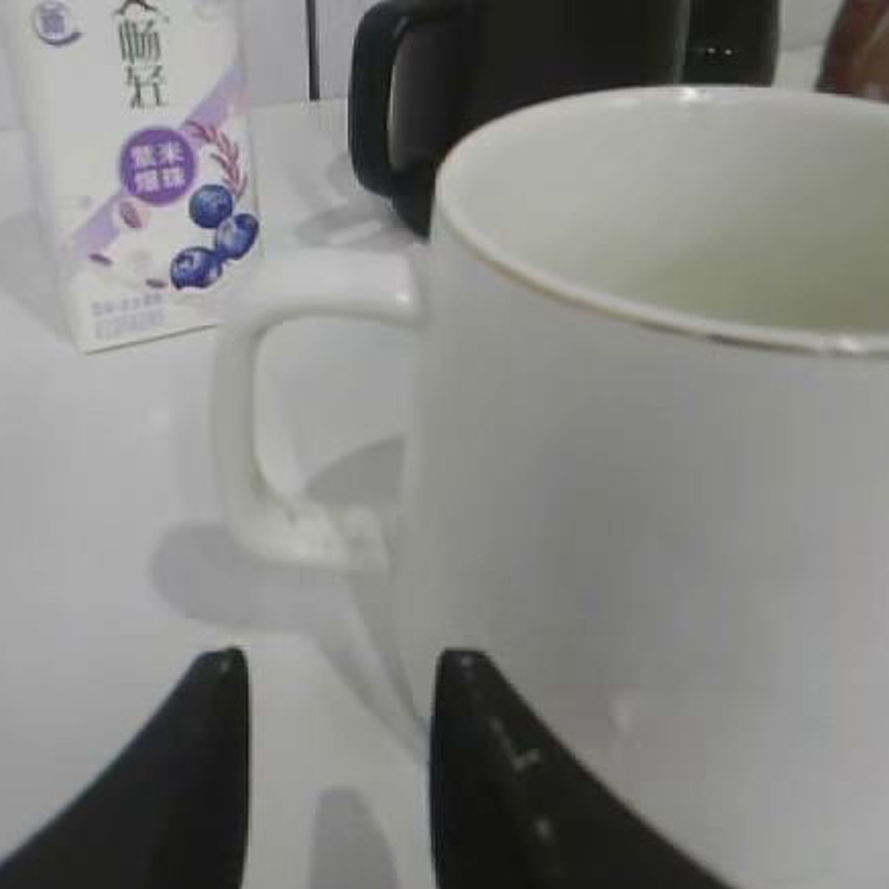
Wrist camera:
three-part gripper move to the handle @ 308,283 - 0.4cm left, 4.9cm up and 3.6cm forward.
